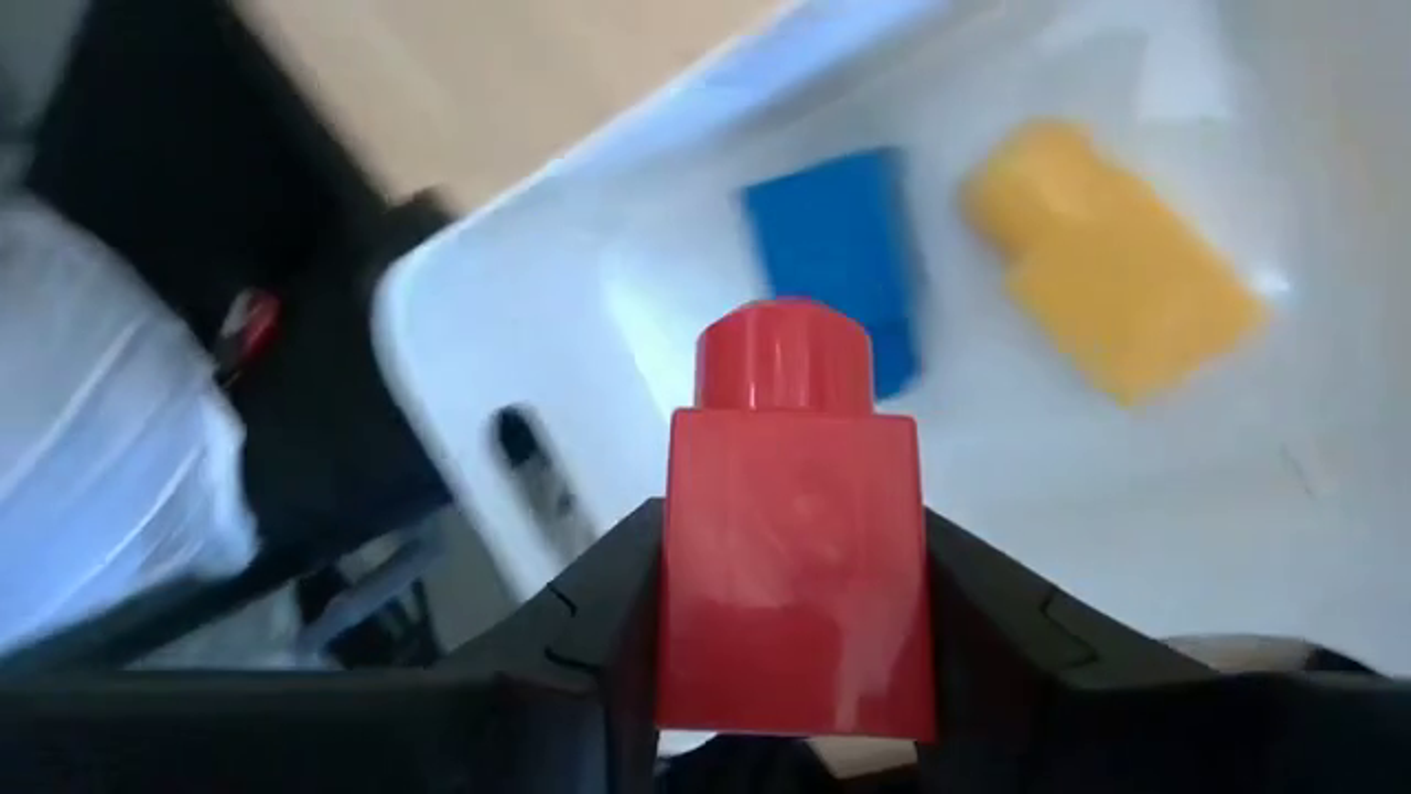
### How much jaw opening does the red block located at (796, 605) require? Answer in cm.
That'd be about 3.0 cm.

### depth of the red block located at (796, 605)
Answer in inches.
Depth: 3.1 in.

